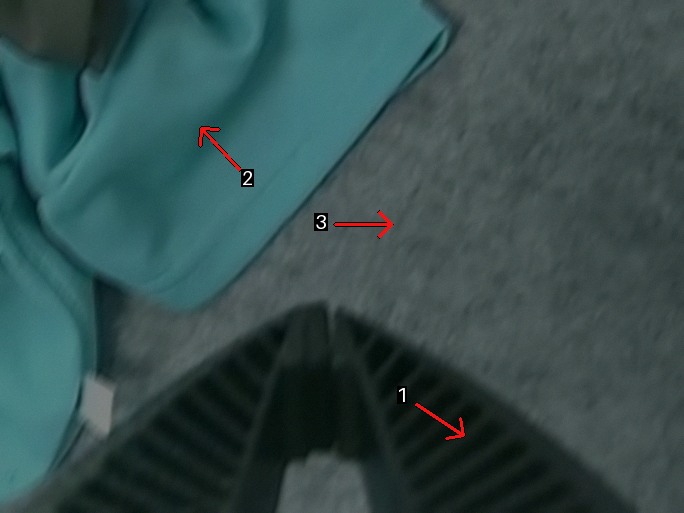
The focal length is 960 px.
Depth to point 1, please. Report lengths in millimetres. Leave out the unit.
105
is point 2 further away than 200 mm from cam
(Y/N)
Y.
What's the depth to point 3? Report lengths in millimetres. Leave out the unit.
265
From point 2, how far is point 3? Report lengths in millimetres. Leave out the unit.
58
